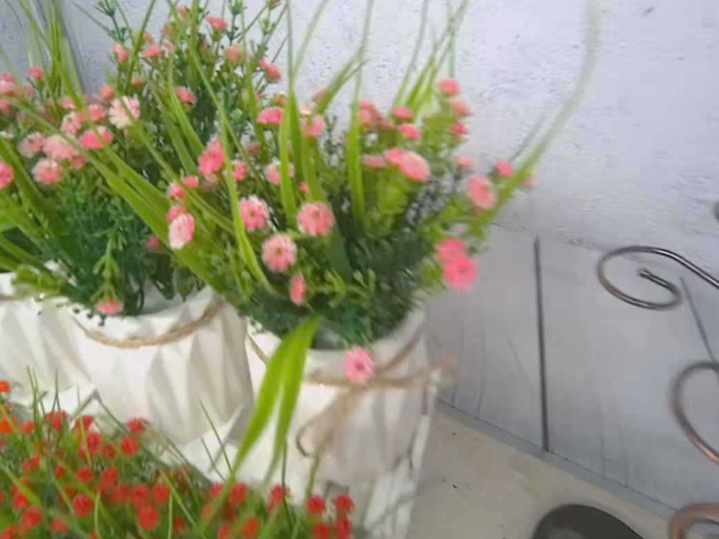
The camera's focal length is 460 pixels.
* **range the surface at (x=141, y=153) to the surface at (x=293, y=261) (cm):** 7
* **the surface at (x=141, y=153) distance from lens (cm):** 16
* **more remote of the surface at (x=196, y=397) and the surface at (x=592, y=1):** surface at (x=592, y=1)
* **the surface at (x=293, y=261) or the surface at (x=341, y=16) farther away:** surface at (x=341, y=16)
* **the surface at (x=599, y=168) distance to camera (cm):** 41
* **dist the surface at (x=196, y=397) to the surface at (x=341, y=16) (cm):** 37
